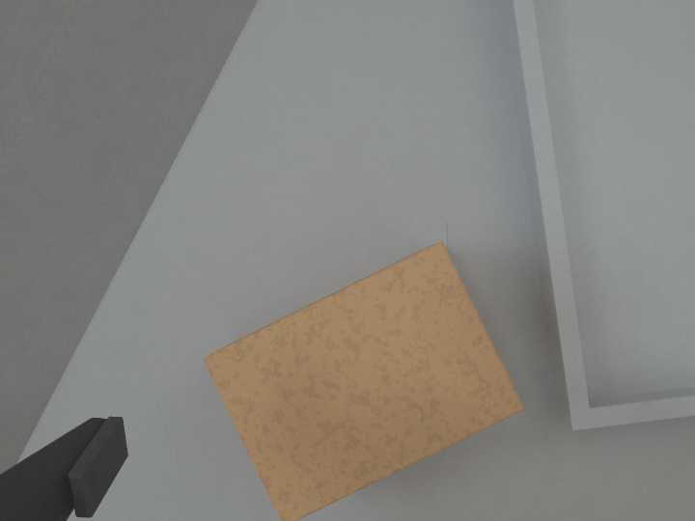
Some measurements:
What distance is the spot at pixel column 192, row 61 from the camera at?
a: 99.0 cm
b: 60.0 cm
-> a
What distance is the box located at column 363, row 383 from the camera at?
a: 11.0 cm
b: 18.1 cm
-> b
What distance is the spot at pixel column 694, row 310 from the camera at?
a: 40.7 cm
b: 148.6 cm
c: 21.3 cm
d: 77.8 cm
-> c
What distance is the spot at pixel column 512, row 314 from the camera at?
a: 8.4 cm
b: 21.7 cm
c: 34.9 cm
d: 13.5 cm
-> b
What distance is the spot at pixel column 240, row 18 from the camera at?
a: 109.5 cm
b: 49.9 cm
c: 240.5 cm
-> a
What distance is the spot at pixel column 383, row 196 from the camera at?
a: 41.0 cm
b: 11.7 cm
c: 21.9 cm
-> c
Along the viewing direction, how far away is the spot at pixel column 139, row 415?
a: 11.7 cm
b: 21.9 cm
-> b
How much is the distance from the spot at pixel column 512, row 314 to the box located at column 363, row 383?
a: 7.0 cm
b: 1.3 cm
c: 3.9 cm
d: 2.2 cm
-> a
